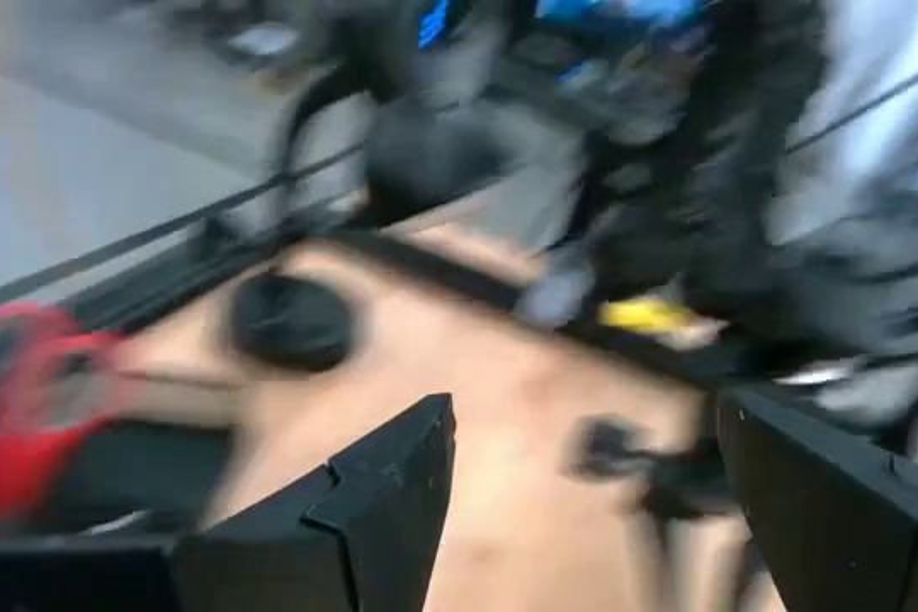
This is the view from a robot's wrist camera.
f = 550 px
For the TCP to reach the red-handled scissors, what translation is needed in the TCP frame, in centimetres?
=> 23.2 centimeters to the left; 7.9 centimeters down; 11.2 centimeters forward.
